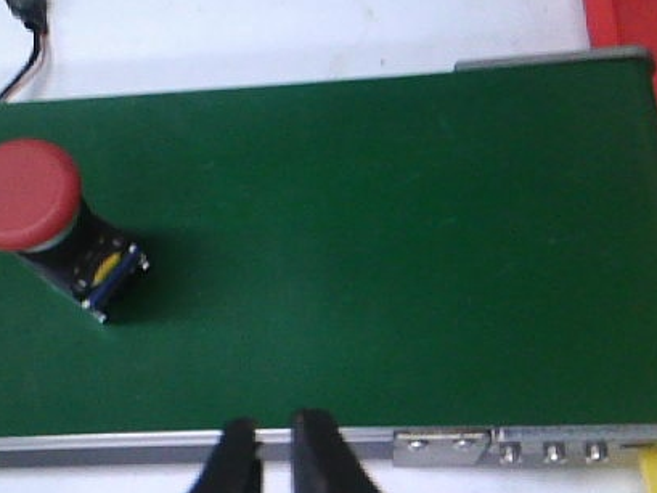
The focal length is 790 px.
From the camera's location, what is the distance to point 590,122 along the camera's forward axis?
1.041 ft

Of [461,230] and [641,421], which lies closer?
[641,421]

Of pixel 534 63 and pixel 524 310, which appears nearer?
pixel 524 310

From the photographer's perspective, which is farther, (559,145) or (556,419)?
(559,145)

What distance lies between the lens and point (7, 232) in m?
0.229

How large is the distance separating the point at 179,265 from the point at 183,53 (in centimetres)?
16.6

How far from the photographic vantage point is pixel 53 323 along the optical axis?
0.974ft

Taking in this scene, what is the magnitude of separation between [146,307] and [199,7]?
0.689 ft

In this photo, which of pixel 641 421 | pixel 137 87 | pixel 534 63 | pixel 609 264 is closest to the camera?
pixel 641 421

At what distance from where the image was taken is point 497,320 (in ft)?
0.947

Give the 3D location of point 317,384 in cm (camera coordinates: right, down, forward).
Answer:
(-0.4, 4.9, 28.2)

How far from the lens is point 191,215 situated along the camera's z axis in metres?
0.312

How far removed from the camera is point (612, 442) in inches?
10.79

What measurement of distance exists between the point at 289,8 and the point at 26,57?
0.484ft

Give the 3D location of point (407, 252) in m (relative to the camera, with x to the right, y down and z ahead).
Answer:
(0.030, 0.002, 0.301)

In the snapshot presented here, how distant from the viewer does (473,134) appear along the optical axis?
1.046 feet

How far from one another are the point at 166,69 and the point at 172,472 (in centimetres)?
21.1

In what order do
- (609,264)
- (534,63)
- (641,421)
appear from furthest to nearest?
(534,63), (609,264), (641,421)

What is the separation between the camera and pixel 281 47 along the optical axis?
424 millimetres

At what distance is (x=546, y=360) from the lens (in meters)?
0.282

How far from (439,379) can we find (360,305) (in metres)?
0.039

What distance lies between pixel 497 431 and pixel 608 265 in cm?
7.4

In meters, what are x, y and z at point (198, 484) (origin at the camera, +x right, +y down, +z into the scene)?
(-0.015, 0.028, 0.091)
